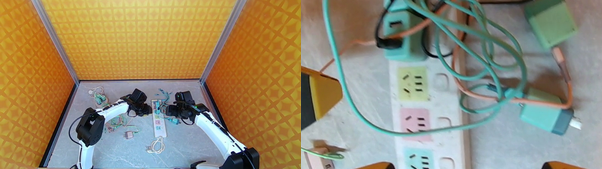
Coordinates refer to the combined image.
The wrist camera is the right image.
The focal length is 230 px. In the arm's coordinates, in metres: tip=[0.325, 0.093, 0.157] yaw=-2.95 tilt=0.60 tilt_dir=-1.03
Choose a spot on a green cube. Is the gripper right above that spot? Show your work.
Green cube: pixel (551, 17)
Spot straight below the gripper: (502, 111)
Error right in the image ≈ 0.049 m
Error up in the image ≈ 0.089 m
Image right, in the arm's axes = (cos(yaw), sin(yaw)) = (cos(-2.95), sin(-2.95)) = (-0.982, -0.190)
Image up, in the arm's axes = (-sin(yaw), cos(yaw)) = (0.190, -0.982)
Move = error right × image right + error up × image up = 0.049 × (-0.982, -0.190) + 0.089 × (0.190, -0.982) = (-0.031, -0.097) m
Goal = tip + move = (0.325, 0.093) + (-0.031, -0.097) = (0.294, -0.004) m
Distance to move = √((-0.031)² + (-0.097)²) = 0.102 m
Lined up (within 0.02 m)? 0.102 ≥ 0.02, so no
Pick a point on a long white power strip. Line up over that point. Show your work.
Long white power strip: pixel (446, 147)
Spot straight below the gripper: (502, 111)
Error right in the image ≈ -0.051 m
Error up in the image ≈ -0.033 m
Image right, in the arm's axes = (cos(yaw), sin(yaw)) = (cos(-2.95), sin(-2.95)) = (-0.982, -0.190)
Image up, in the arm's axes = (-sin(yaw), cos(yaw)) = (0.190, -0.982)
Move = error right × image right + error up × image up = -0.051 × (-0.982, -0.190) + (-0.033) × (0.190, -0.982) = (0.044, 0.042) m
Goal = tip + move = (0.325, 0.093) + (0.044, 0.042) = (0.369, 0.135) m
Distance to move = √(0.044² + 0.042²) = 0.061 m
Lined up to begin with (within 0.02 m)? 0.061 ≥ 0.02, so no
